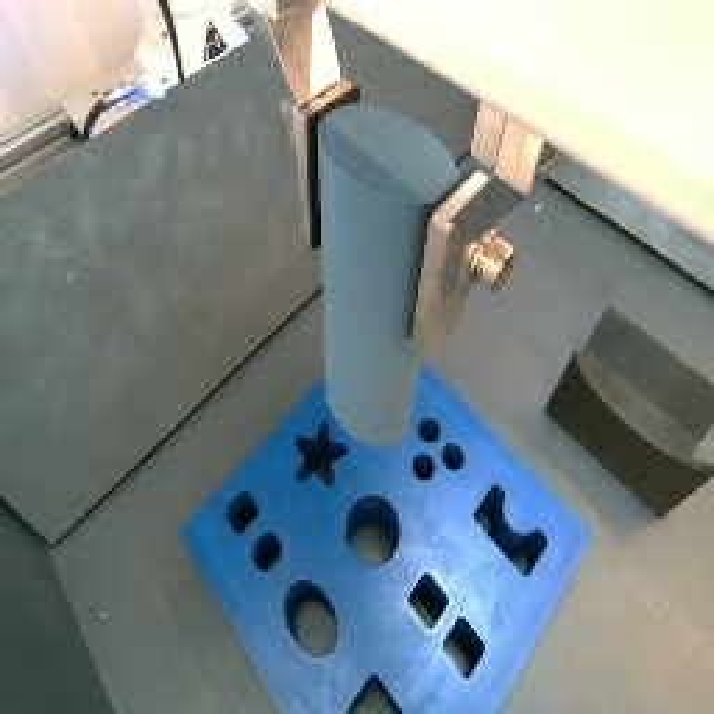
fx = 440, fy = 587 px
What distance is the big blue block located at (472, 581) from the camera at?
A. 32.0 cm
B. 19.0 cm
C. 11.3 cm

A.

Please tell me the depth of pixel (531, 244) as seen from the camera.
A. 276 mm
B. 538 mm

B.

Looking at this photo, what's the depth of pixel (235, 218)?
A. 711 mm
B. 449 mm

B.

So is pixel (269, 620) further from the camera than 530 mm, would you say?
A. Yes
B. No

B.

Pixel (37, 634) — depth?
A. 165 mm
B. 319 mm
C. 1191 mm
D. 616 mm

B.

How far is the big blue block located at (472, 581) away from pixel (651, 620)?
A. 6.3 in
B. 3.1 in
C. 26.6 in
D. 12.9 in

A.

